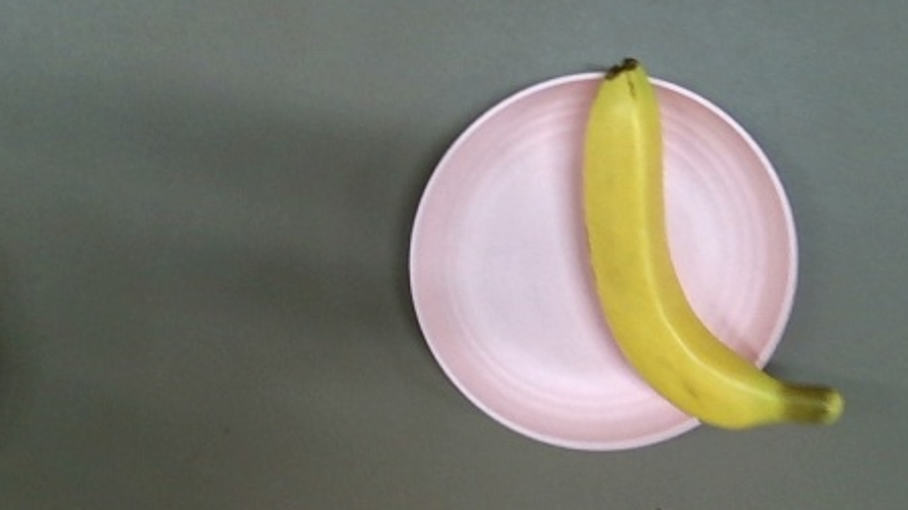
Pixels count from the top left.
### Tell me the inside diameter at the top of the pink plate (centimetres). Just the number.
18.5

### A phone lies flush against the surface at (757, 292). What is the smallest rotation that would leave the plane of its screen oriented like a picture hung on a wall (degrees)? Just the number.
70

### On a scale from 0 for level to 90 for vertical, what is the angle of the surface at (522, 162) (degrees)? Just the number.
10

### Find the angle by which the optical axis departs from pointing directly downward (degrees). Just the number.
10

